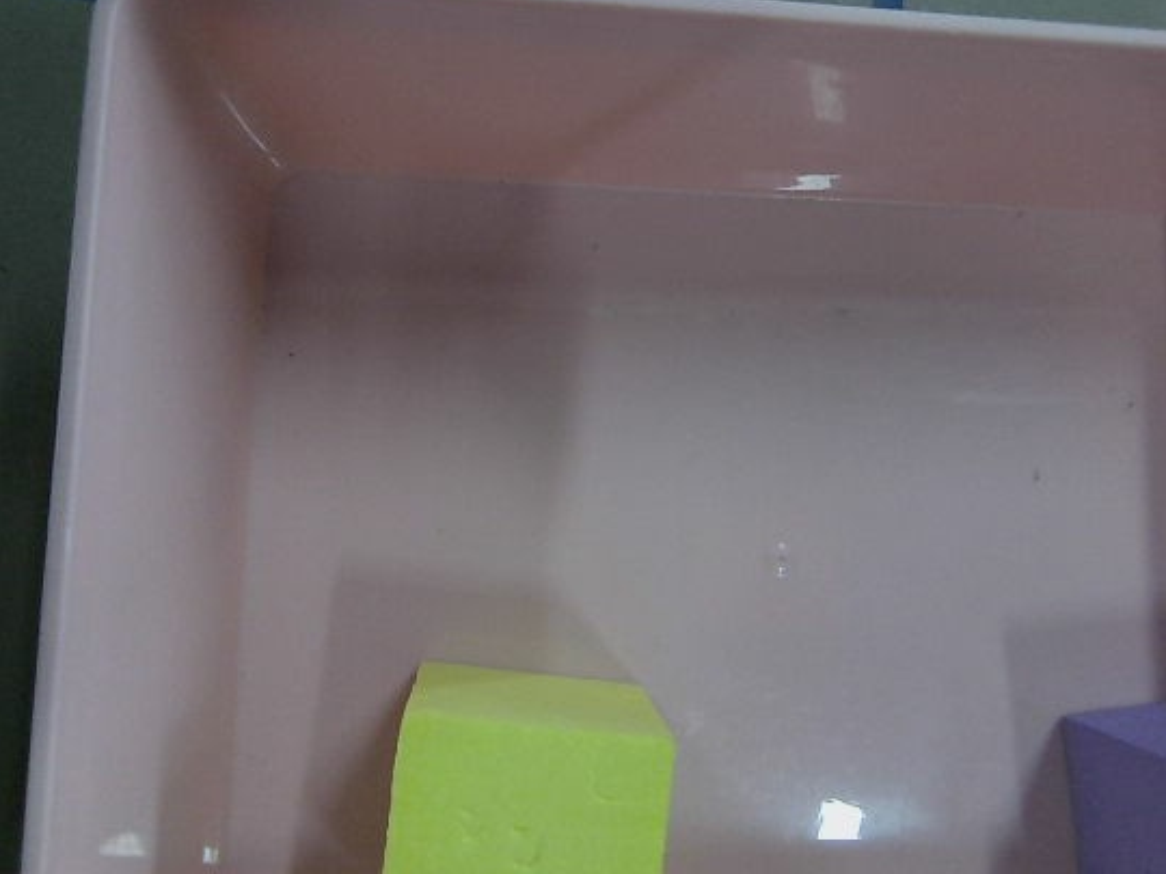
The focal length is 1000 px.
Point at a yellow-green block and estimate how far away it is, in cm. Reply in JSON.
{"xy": [527, 771], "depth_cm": 22.6}
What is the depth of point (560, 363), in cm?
29.7
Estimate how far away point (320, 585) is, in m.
0.28
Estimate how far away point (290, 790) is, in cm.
27.3
